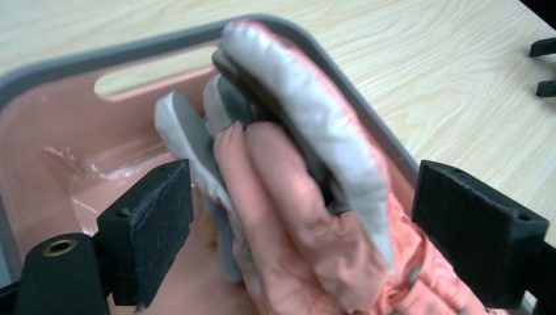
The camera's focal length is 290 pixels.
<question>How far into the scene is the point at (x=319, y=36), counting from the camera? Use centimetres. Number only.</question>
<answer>34.0</answer>
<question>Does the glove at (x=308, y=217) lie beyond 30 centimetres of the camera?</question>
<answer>nope</answer>
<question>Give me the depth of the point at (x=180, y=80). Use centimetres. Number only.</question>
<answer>20.2</answer>
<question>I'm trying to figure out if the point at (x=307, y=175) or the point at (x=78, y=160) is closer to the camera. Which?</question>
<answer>point at (x=307, y=175)</answer>
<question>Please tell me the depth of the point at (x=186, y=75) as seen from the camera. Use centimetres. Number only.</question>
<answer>20.4</answer>
